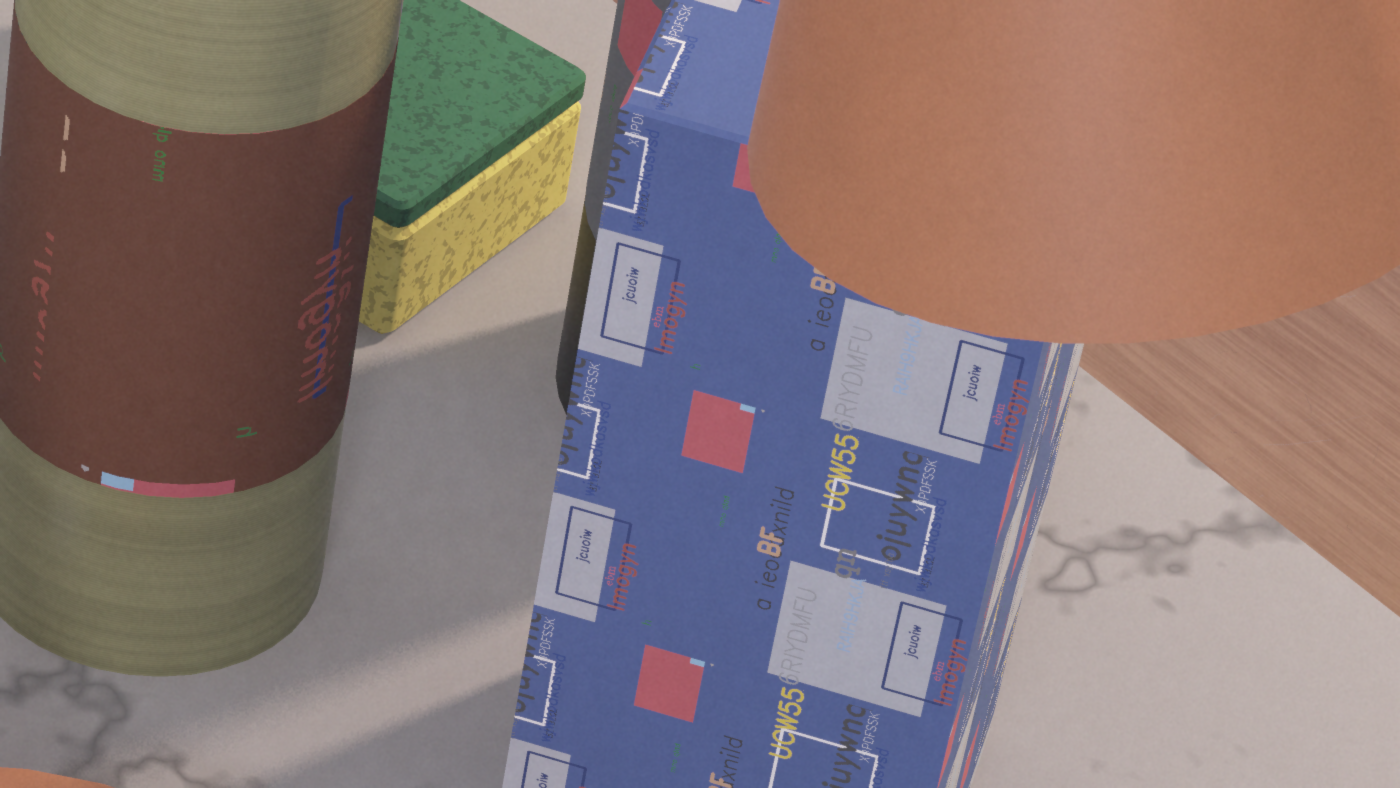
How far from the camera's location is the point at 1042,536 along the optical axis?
105.5 centimetres

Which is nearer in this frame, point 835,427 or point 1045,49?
point 1045,49

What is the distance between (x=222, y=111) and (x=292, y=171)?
1.8cm

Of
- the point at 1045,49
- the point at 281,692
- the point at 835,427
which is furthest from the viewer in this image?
the point at 281,692

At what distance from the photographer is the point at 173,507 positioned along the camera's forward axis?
3.190 ft

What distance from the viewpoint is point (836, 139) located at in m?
0.69

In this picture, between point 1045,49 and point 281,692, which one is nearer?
point 1045,49

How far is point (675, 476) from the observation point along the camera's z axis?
877mm

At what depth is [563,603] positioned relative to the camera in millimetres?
898

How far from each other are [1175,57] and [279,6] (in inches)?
10.41

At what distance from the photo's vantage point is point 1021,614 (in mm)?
1039

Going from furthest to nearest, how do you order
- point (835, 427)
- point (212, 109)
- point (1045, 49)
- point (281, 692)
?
point (281, 692)
point (212, 109)
point (835, 427)
point (1045, 49)

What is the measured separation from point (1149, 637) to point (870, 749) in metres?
0.15

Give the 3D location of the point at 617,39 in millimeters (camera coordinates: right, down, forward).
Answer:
(-14, -59, 1015)

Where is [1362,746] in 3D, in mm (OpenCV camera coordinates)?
(112, 60, 1026)

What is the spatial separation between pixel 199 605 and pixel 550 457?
88 mm

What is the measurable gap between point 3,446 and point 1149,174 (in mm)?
347

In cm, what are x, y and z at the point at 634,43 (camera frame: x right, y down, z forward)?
(-1.1, -5.8, 100.6)

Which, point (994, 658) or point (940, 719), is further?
point (994, 658)

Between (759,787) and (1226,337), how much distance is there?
1.24m

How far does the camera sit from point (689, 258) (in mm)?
851

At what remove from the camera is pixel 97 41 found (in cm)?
91.7

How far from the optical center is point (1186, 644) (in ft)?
3.41
